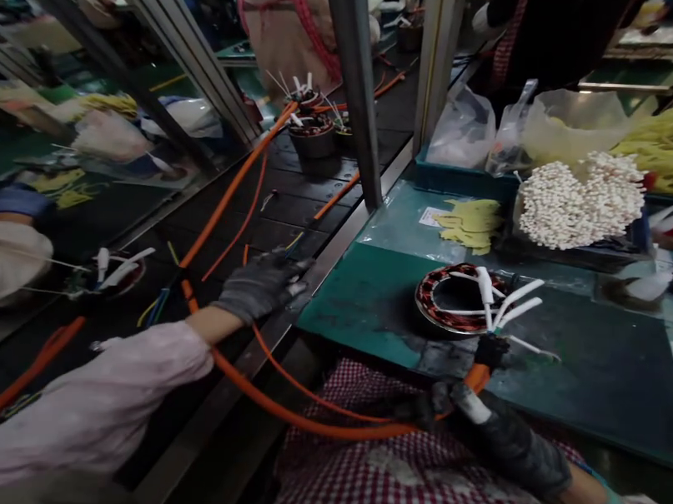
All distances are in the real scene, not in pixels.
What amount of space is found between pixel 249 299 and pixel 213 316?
0.160 feet

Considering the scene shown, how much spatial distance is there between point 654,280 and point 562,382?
0.233 meters

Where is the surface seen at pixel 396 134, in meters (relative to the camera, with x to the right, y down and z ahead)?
(0.172, -0.443, 0.732)

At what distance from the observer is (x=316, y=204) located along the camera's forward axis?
2.008ft

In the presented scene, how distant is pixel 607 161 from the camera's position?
0.321 m

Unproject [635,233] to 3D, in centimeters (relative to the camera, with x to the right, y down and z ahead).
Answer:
(48.2, -4.0, 37.6)

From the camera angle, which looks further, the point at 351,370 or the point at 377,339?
the point at 351,370

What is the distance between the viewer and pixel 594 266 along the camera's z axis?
39.0 centimetres

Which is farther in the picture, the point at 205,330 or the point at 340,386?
the point at 340,386

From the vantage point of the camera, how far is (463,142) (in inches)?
22.42

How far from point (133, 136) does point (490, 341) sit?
1009mm

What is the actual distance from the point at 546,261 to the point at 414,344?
297mm

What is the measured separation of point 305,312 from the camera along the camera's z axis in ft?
1.419

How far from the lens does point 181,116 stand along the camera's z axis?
0.724 meters

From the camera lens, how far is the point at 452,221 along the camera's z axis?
0.496 metres

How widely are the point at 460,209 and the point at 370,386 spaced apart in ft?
1.593

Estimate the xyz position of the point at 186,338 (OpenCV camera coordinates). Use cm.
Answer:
(-17.1, 13.3, 31.8)

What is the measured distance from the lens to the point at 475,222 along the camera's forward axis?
48.0 cm

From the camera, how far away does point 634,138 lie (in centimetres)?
37.4

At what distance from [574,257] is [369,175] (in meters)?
0.393

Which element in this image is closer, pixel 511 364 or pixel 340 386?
pixel 511 364
